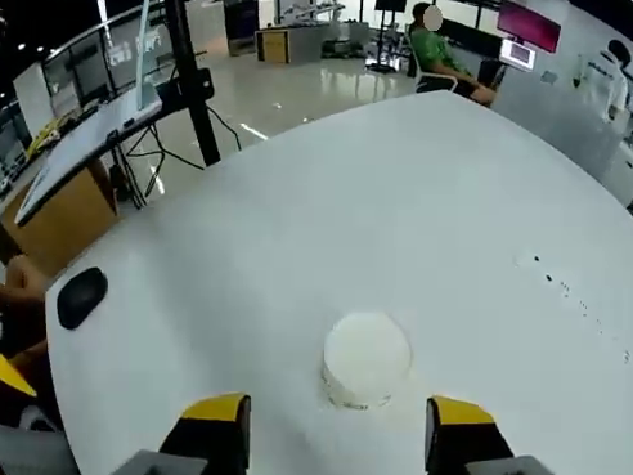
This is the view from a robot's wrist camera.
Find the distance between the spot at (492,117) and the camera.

about 63.4 centimeters

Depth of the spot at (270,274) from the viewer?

about 28.6 centimeters

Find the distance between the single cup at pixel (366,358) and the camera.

about 14.3 centimeters

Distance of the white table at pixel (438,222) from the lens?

about 33.0 centimeters

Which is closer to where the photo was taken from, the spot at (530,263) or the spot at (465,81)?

the spot at (530,263)

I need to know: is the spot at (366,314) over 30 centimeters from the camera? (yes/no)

no

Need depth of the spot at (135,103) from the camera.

about 26.8 centimeters

